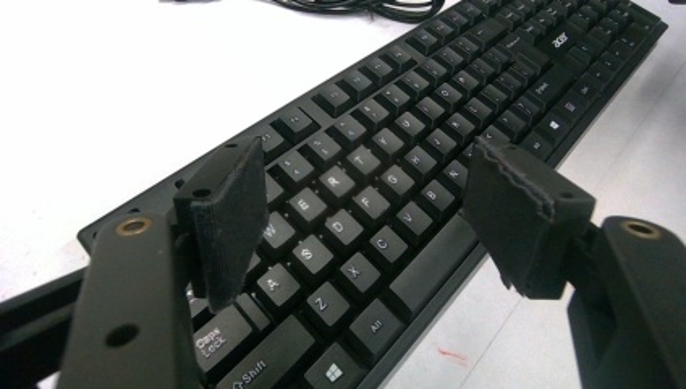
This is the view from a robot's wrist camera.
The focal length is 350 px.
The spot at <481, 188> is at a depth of 10.2 centimeters.
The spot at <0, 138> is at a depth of 17.9 centimeters.
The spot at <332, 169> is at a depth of 17.1 centimeters.
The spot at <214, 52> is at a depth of 23.2 centimeters.
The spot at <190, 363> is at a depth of 5.1 centimeters.
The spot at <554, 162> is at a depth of 20.3 centimeters.
